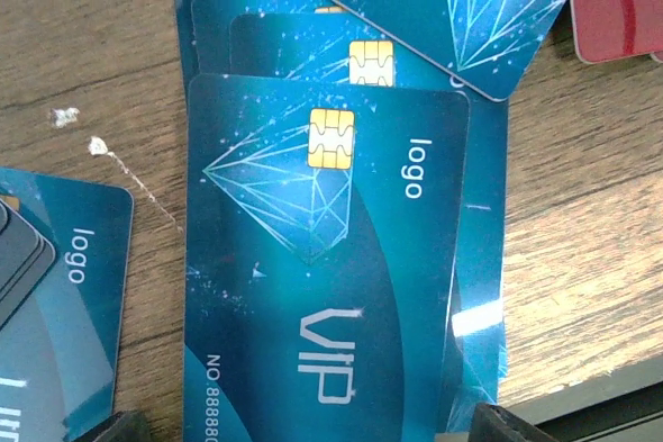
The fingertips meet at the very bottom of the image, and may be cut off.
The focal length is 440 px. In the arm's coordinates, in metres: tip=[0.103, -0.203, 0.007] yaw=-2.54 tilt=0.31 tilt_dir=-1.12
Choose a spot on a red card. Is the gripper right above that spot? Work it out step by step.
Red card: at (614, 28)
Where the gripper would land: (310, 434)
Offset right in the picture ≈ 0.058 m
Offset up in the picture ≈ 0.081 m
Picture right, in the arm's axes = (cos(yaw), sin(yaw)) = (cos(-2.54), sin(-2.54)) = (-0.824, -0.566)
Picture up, in the arm's axes = (-sin(yaw), cos(yaw)) = (0.566, -0.824)
Move = offset right × picture right + offset up × picture up = 0.058 × (-0.824, -0.566) + 0.081 × (0.566, -0.824) = (-0.002, -0.100) m
Target = tip + move = (0.103, -0.203) + (-0.002, -0.100) = (0.101, -0.303) m
Length of the move = √((-0.002)² + (-0.100)²) = 0.100 m
Lined up (within 0.02 m)? 0.100 ≥ 0.02, so no
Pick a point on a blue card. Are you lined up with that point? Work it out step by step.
Blue card: at (37, 388)
Where the gripper would land: (310, 434)
Offset right in the picture ≈ -0.059 m
Offset up in the picture ≈ 0.011 m
Picture right, in the arm's axes = (cos(yaw), sin(yaw)) = (cos(-2.54), sin(-2.54)) = (-0.824, -0.566)
Picture up, in the arm's axes = (-sin(yaw), cos(yaw)) = (0.566, -0.824)
Move = offset right × picture right + offset up × picture up = -0.059 × (-0.824, -0.566) + 0.011 × (0.566, -0.824) = (0.055, 0.024) m
Target = tip + move = (0.103, -0.203) + (0.055, 0.024) = (0.158, -0.179) m
Length of the move = √(0.055² + 0.024²) = 0.060 m
Lined up (within 0.02 m)? 0.060 ≥ 0.02, so no
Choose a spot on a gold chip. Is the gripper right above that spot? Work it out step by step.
Gold chip: at (332, 126)
Where the gripper would land: (310, 434)
Offset right in the picture ≈ 0.004 m
Offset up in the picture ≈ 0.064 m
Picture right, in the arm's axes = (cos(yaw), sin(yaw)) = (cos(-2.54), sin(-2.54)) = (-0.824, -0.566)
Picture up, in the arm's axes = (-sin(yaw), cos(yaw)) = (0.566, -0.824)
Move = offset right × picture right + offset up × picture up = 0.004 × (-0.824, -0.566) + 0.064 × (0.566, -0.824) = (0.033, -0.055) m
Target = tip + move = (0.103, -0.203) + (0.033, -0.055) = (0.136, -0.258) m
Length of the move = √(0.033² + (-0.055)²) = 0.064 m
Lined up (within 0.02 m)? 0.064 ≥ 0.02, so no
